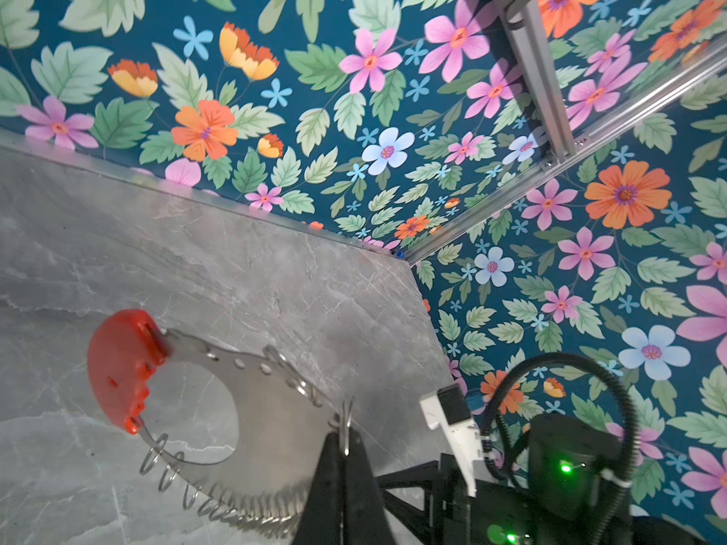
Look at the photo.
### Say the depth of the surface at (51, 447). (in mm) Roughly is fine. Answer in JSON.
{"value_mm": 201}

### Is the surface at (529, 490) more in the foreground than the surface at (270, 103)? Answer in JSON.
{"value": true}

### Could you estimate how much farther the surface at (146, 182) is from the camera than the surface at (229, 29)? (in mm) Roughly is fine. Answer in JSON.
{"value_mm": 74}

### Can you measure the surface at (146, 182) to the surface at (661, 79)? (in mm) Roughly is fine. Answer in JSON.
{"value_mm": 845}

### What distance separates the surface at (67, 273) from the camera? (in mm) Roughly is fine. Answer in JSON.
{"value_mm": 252}

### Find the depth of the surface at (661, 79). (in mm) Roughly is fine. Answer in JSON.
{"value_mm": 574}

